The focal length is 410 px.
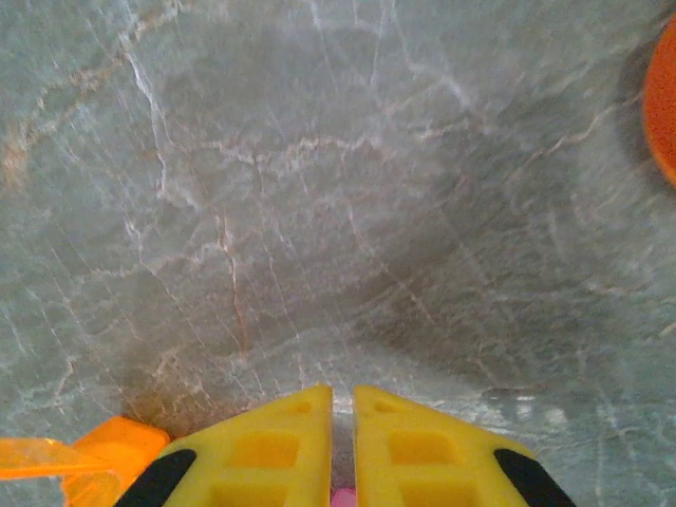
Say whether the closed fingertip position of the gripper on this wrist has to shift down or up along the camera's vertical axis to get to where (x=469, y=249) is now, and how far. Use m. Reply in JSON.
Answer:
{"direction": "up", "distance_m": 0.035}

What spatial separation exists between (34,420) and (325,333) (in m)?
0.141

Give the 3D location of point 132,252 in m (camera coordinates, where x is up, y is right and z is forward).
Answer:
(-0.001, -0.066, 0.129)

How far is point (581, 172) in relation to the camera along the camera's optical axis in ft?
0.273

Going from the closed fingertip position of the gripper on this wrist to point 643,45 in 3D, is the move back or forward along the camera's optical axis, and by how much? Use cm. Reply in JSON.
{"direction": "back", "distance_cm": 1.8}

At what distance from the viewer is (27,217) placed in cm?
14.1

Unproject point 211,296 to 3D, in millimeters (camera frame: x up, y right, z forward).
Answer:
(-14, -39, 122)

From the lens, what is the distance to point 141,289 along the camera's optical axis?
0.131 meters

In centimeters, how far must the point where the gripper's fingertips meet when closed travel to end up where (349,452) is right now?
3.4

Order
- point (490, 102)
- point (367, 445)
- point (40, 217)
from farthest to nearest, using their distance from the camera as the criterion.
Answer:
point (40, 217), point (490, 102), point (367, 445)

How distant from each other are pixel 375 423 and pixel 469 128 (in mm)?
63

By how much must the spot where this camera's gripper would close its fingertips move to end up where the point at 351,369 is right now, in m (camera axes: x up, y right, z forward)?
(0.003, 0.002, 0.018)

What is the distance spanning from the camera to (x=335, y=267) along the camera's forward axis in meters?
0.106

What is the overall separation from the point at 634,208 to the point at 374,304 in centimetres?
6.0

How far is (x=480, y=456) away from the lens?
62 mm

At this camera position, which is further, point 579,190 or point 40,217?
point 40,217

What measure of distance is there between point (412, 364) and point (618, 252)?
5.3 cm

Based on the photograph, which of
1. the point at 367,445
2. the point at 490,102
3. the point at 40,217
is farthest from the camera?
the point at 40,217

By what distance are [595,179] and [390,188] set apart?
4.2cm

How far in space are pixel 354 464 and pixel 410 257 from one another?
0.211 feet

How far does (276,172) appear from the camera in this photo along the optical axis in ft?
0.348

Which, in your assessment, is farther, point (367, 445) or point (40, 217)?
point (40, 217)

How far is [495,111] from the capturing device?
0.282 ft

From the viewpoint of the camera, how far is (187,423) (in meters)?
0.137

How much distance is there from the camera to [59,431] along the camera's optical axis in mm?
163

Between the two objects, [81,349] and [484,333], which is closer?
[484,333]

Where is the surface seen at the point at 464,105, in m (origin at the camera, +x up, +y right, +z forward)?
(0.031, 0.026, 0.088)
